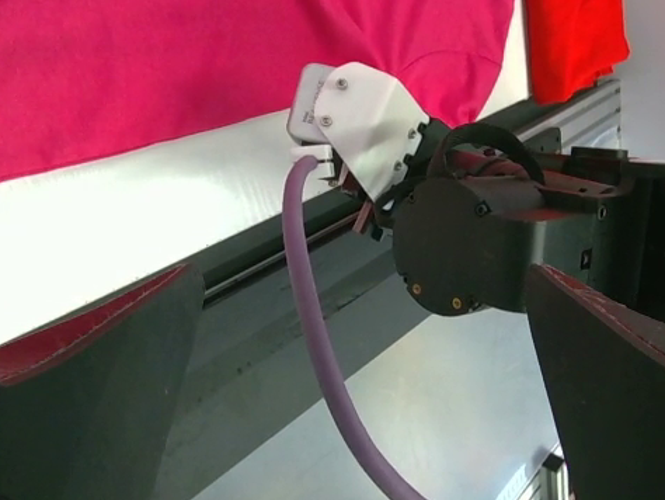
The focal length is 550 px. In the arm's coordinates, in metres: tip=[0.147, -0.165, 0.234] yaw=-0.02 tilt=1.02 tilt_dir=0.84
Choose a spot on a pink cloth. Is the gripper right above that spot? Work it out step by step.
Pink cloth: at (108, 9)
Going straight down, the gripper lands at: (69, 190)
Gap right in the image ~ 0.026 m
Gap up in the image ~ 0.098 m
Image right, in the arm's axes = (cos(yaw), sin(yaw)) = (cos(-0.02), sin(-0.02)) = (1.000, -0.020)
Image up, in the arm's axes = (-sin(yaw), cos(yaw)) = (0.020, 1.000)
Move = gap right * image right + gap up * image up = 0.026 * (1.000, -0.020) + 0.098 * (0.020, 1.000) = (0.028, 0.097) m
Goal = tip + move = (0.147, -0.165) + (0.028, 0.097) = (0.175, -0.068) m
Length of the move = sqrt(0.028**2 + 0.097**2) = 0.101 m
Lined up (within 0.02 m)? 0.101 >= 0.02, so no
